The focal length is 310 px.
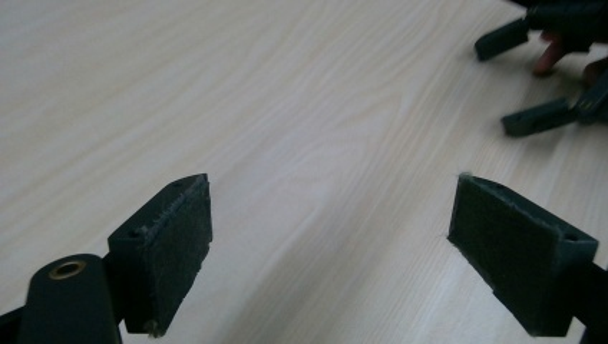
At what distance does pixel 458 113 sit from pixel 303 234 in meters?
0.163

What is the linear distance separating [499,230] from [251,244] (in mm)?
135

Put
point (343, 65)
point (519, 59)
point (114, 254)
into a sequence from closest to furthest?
1. point (114, 254)
2. point (343, 65)
3. point (519, 59)

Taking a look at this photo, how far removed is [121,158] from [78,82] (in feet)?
0.278

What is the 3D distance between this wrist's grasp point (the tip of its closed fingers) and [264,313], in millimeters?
92

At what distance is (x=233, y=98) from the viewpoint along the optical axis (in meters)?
0.239

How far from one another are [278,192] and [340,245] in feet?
0.168

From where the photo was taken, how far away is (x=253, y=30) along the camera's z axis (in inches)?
11.14

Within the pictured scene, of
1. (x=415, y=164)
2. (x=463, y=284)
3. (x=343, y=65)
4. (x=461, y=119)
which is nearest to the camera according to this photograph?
(x=463, y=284)

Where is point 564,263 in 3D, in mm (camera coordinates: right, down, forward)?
(54, 19, 64)

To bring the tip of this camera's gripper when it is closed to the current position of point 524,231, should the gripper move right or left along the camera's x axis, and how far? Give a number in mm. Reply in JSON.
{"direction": "right", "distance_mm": 41}

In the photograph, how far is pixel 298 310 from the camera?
0.547 feet

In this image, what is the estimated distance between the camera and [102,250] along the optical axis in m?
0.174

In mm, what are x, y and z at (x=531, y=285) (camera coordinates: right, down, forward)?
(52, 26, 70)

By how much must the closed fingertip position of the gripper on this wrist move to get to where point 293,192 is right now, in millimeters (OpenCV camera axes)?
(-17, 7, 90)

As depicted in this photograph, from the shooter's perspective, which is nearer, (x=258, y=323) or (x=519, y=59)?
(x=258, y=323)

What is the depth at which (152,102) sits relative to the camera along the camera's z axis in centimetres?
23.2

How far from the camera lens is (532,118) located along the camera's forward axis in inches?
8.63

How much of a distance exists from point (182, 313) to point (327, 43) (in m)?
0.241

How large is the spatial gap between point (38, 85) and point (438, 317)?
12.48 inches

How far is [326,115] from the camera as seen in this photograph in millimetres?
238

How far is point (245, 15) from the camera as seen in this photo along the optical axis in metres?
0.295

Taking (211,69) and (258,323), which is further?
(211,69)

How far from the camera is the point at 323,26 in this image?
0.965ft

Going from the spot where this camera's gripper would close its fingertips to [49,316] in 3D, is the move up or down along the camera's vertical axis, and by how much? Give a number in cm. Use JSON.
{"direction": "down", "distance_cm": 1.7}

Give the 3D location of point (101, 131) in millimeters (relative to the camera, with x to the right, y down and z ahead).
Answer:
(-141, -28, 215)
